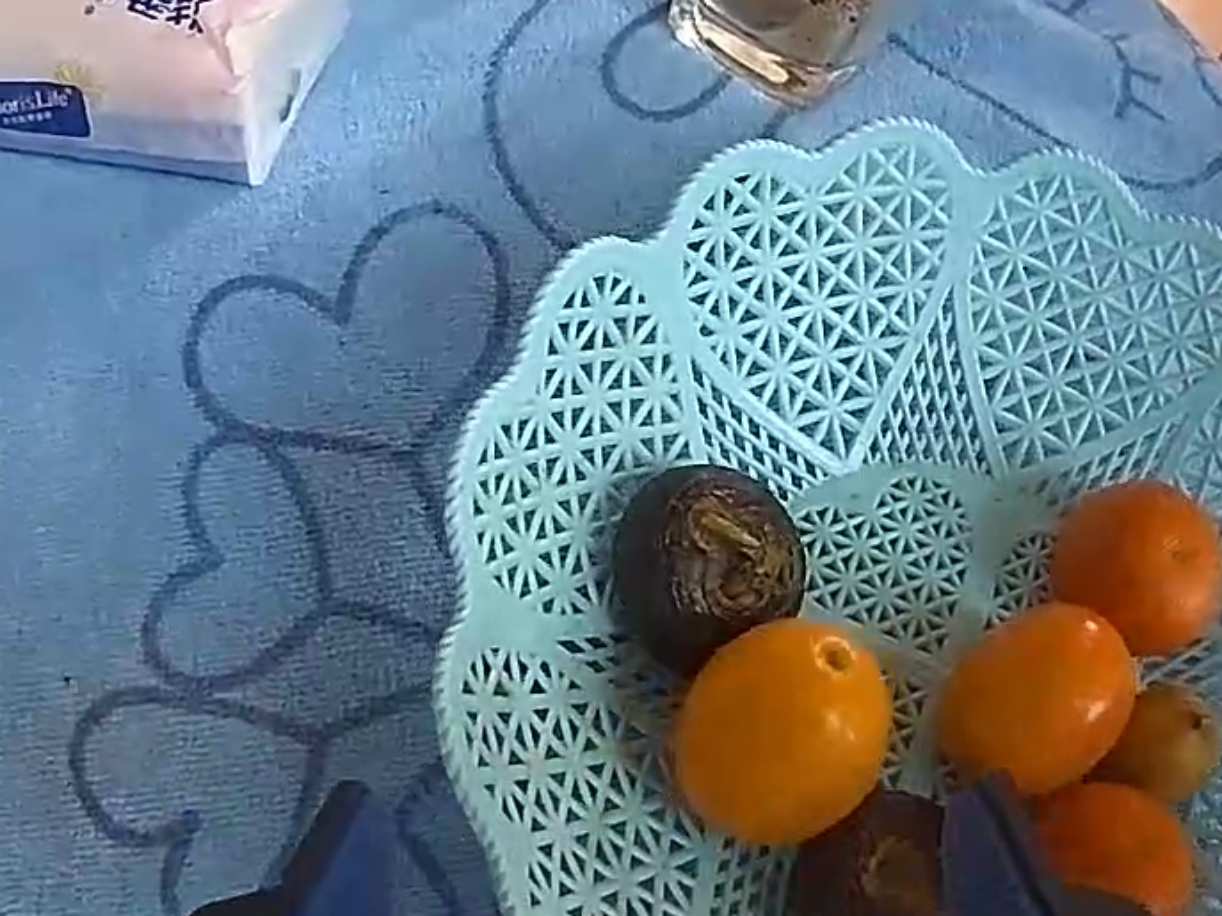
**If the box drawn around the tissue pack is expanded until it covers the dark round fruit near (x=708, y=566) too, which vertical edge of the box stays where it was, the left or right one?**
left

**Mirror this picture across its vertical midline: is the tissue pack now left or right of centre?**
right

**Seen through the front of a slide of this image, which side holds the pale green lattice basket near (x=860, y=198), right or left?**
right

